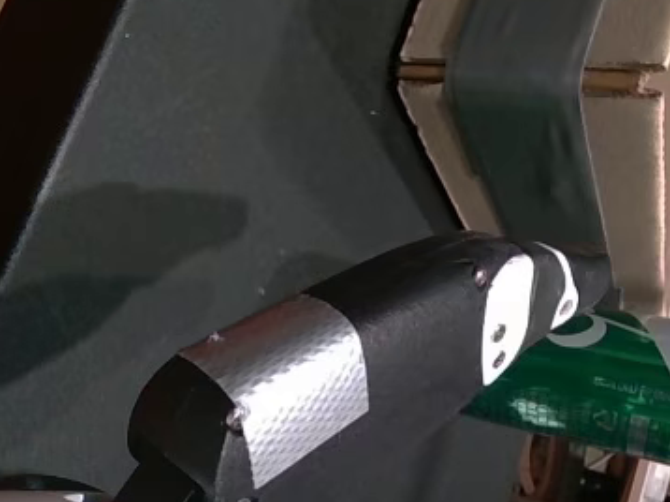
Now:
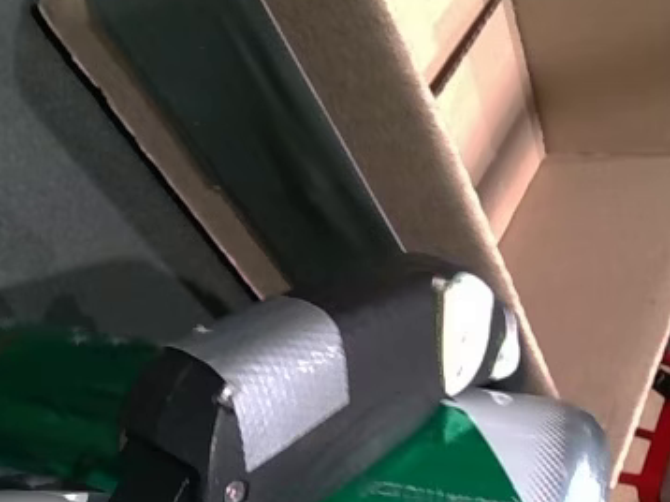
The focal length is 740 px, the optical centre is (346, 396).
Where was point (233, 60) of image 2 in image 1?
[541, 134]
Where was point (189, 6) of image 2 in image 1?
[528, 111]
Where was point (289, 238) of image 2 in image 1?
[519, 205]
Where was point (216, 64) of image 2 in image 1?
[527, 133]
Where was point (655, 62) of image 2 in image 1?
out of view
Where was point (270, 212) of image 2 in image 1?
[514, 194]
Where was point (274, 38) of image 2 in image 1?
[578, 131]
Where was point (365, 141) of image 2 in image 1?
[610, 174]
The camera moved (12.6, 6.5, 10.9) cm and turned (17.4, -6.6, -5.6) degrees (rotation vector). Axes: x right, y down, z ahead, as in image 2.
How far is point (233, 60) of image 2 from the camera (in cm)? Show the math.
Match in image 1: (541, 134)
Lens distortion: small
Corrected for the turn = (541, 134) rotated by (-17.4, 6.6, 5.6) degrees = (636, 387)
Disparity in x = 636 - 233 = 403 px
Pixels from centre = 636 - 346 = 290 px
Depth = (focal length * move right - pixels from centre * move ahead) / disparity = (740 * 12.6 - 290 * 10.9) / 403 = (9324 - 3161) / 403 = 6163 / 403 = 15.3 cm
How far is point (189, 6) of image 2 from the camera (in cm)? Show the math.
Match in image 1: (528, 111)
Lens distortion: small
Corrected for the turn = (528, 111) rotated by (-17.4, 6.6, 5.6) degrees = (623, 365)
Disparity in x = 623 - 189 = 434 px
Pixels from centre = 623 - 346 = 277 px
Depth = (focal length * move right - pixels from centre * move ahead) / disparity = (740 * 12.6 - 277 * 10.9) / 434 = (9324 - 3019.3) / 434 = 6304.7 / 434 = 14.5 cm
